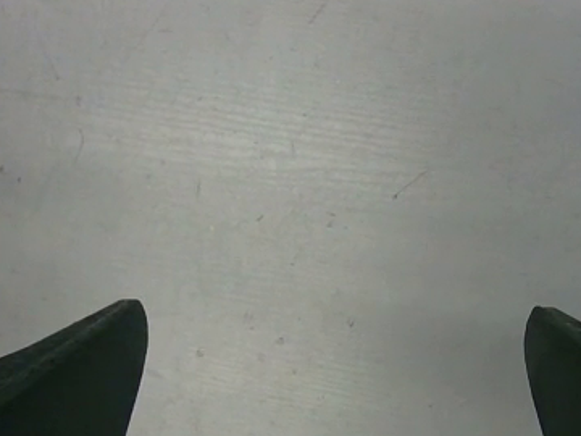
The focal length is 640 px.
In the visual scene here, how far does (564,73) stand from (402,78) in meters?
0.080

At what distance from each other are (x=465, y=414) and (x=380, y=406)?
44 mm

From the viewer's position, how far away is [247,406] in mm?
335

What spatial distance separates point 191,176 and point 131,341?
0.668ft

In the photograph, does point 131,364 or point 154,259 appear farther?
point 154,259

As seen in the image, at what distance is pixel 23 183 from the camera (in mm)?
353

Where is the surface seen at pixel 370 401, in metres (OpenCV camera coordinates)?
(0.041, 0.095, 0.324)

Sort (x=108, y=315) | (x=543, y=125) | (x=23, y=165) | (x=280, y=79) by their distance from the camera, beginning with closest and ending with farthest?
(x=108, y=315), (x=543, y=125), (x=280, y=79), (x=23, y=165)

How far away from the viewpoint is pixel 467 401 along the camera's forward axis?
1.036ft

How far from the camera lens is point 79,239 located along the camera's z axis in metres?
0.348

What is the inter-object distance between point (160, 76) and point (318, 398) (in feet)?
0.611

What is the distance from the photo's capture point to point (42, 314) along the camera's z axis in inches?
13.89

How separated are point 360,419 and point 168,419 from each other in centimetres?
10.3

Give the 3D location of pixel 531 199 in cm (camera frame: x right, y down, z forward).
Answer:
(12.1, -0.9, 30.9)

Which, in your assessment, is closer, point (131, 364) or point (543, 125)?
point (131, 364)

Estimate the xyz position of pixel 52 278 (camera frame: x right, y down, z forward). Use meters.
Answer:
(-0.127, 0.033, 0.351)

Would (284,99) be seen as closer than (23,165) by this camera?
Yes

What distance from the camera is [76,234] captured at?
1.143 feet

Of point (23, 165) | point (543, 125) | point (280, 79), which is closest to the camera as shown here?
point (543, 125)

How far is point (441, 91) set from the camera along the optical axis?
0.315 metres

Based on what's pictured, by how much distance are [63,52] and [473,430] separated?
291mm

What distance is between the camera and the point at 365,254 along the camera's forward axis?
1.060 feet

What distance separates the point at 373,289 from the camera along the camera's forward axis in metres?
0.323
